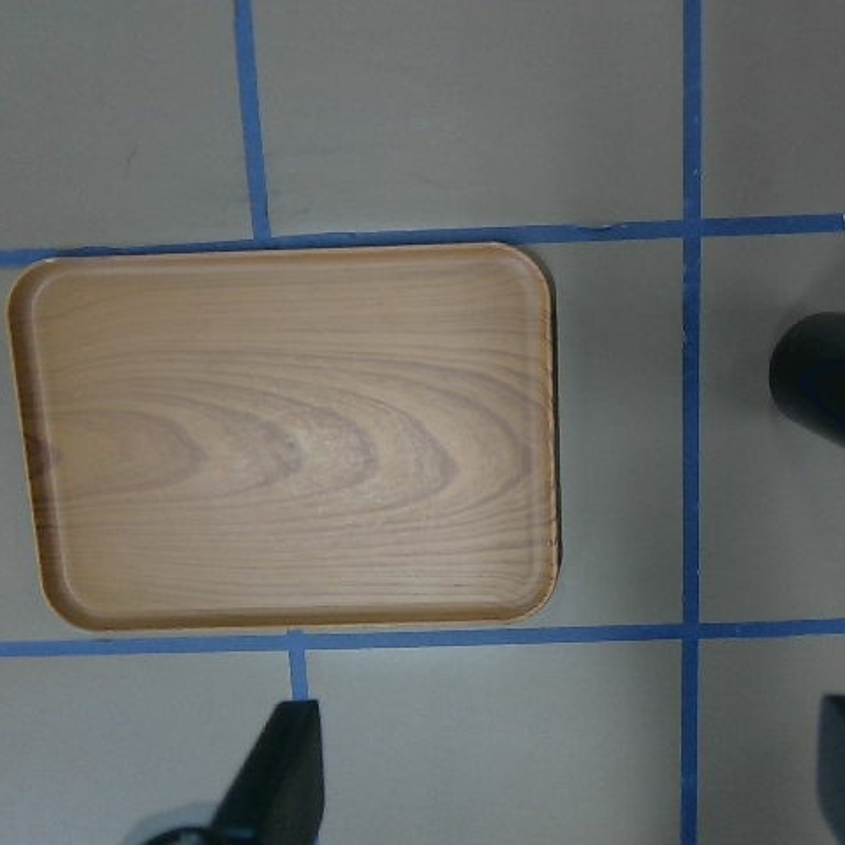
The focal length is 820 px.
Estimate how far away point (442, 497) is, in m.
0.489
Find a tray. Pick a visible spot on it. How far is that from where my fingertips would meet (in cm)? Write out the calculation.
Where the fingertips would meet: pixel (564, 718), depth ≈ 16.0 cm
Tray: pixel (275, 439), depth ≈ 48.5 cm
Ahead = object depth - fingertip depth = 48.5 - 16.0 = 32.5 cm
Right of the fingertips ≈ -14.6 cm
Down from the fingertips ≈ -4.9 cm
Straight-line distance = √(ahead² + right² + down²) = √(32.5² + (-14.6)² + (-4.9)²) = 36.0 cm
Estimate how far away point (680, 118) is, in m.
0.452
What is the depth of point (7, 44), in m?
0.450
